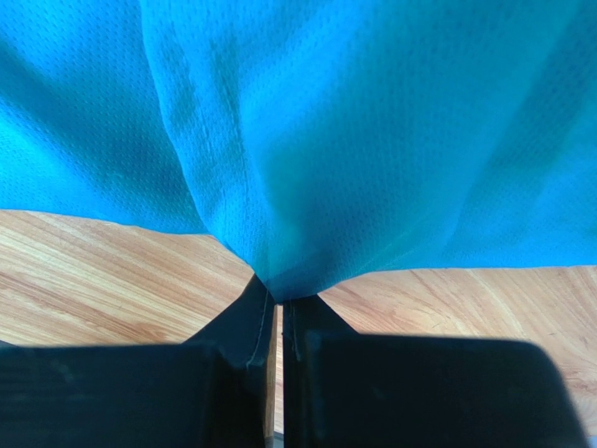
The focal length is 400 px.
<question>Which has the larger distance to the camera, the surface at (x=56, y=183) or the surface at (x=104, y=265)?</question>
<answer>The surface at (x=104, y=265).</answer>
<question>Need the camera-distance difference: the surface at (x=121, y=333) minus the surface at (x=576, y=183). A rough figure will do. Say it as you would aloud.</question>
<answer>Eight centimetres.</answer>
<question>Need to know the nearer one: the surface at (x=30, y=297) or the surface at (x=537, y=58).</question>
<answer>The surface at (x=537, y=58).</answer>
